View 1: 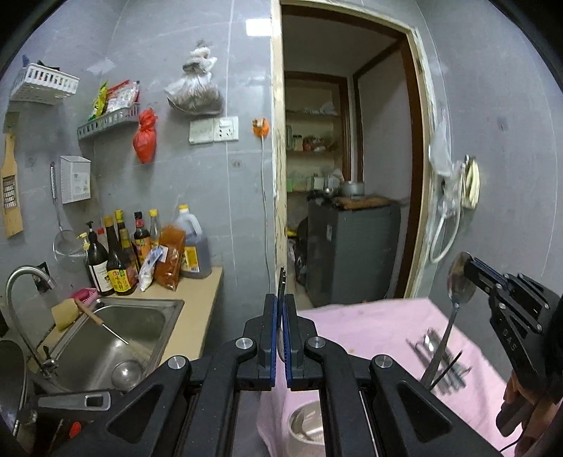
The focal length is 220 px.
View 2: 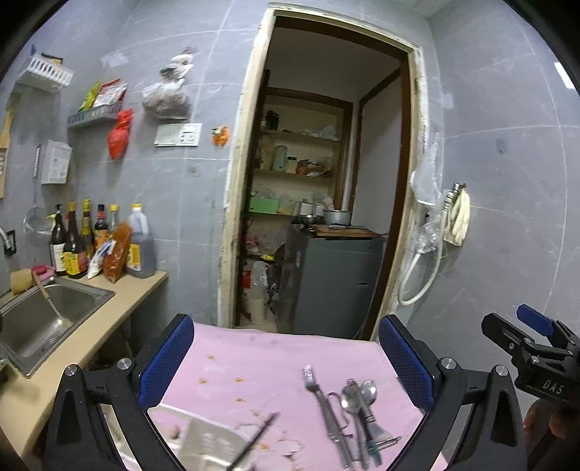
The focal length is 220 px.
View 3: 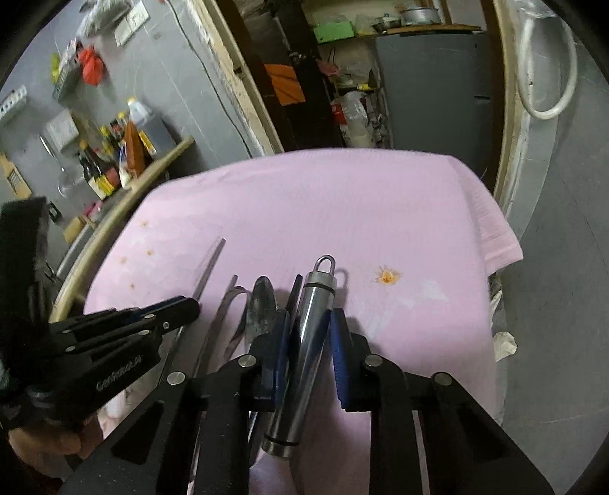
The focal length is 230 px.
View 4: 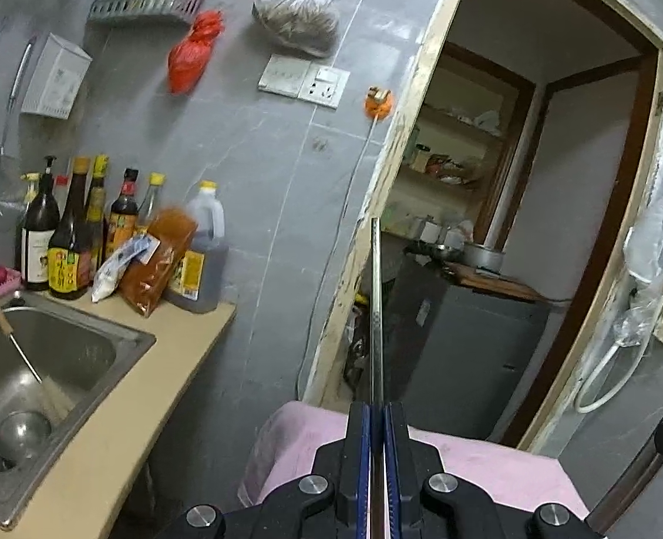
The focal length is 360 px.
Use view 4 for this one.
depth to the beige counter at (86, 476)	25.4 cm
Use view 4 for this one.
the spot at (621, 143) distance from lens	98.9 cm
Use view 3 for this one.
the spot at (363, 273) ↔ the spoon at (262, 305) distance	6.4 cm
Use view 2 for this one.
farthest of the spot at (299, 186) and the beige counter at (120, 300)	the spot at (299, 186)
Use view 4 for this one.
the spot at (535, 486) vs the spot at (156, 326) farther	the spot at (156, 326)
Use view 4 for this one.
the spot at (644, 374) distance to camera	67.1 cm
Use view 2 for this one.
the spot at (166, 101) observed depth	51.3 cm
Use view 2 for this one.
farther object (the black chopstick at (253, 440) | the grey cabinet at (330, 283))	the grey cabinet
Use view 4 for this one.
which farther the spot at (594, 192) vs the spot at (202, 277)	the spot at (594, 192)
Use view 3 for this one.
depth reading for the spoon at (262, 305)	12.7 cm
